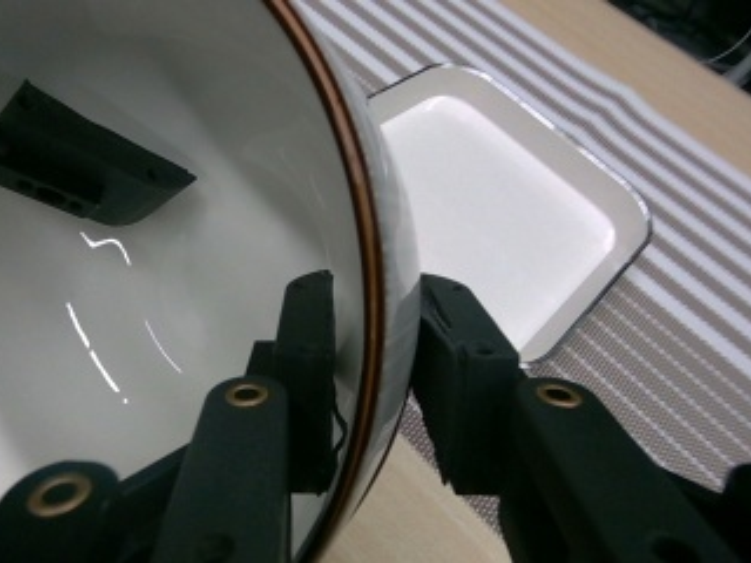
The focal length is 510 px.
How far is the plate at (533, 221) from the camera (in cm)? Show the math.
Physical size ≈ 15.1 cm
Edge pixels: (381, 92), (600, 295)
Apparent size = √((600 − 381)² + (295 − 92)²) = 299 px
Depth = focal length × physical size / apparent size = 510 × 15.1 / 299 = 25.8 cm
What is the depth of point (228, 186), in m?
0.125
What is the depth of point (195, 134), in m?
0.117
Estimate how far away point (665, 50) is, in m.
0.400
